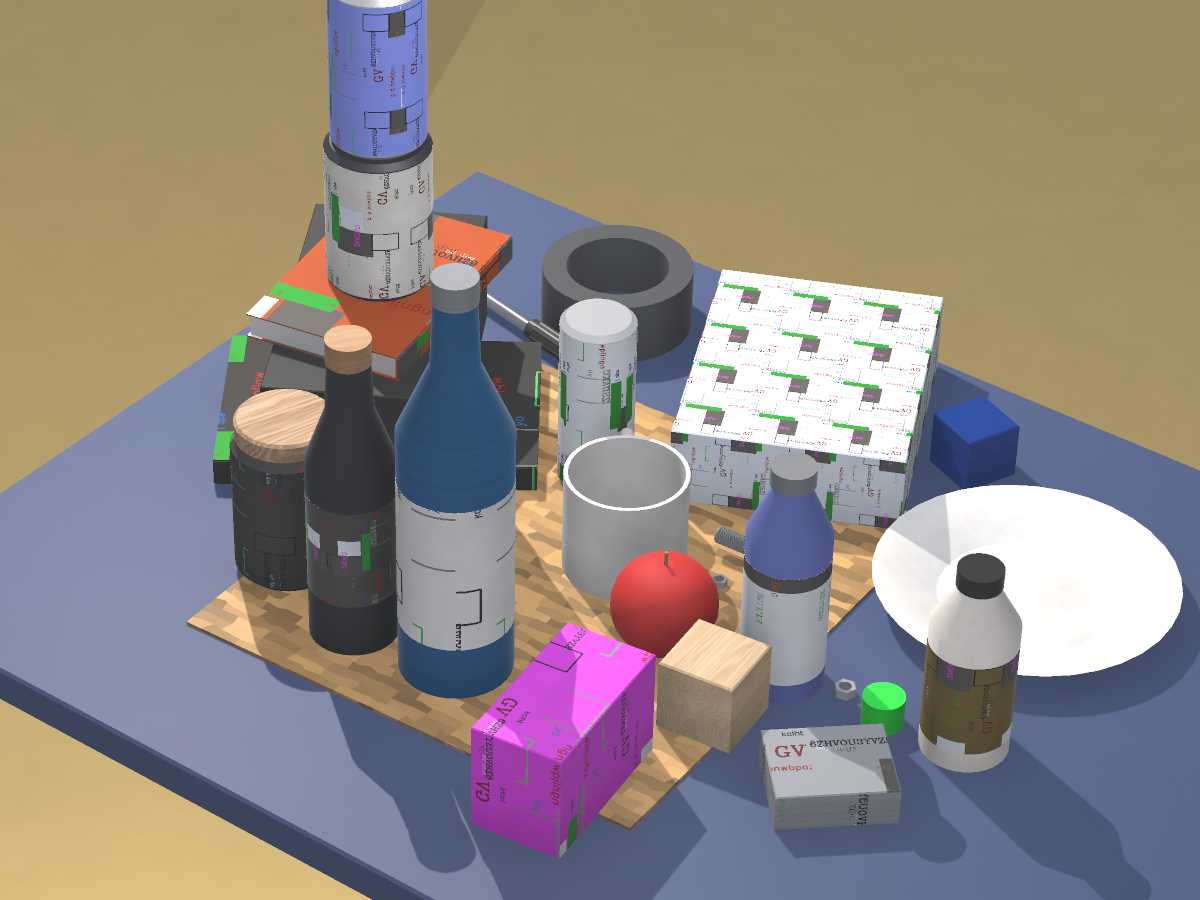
By my estimate, the nut at (845, 689) is 2.41 meters from the camera.
Measured from the camera, the point at (1179, 46) is 4.67 meters away.
Seen from the camera, the plate at (1055, 575) lies at a depth of 2.51 meters.
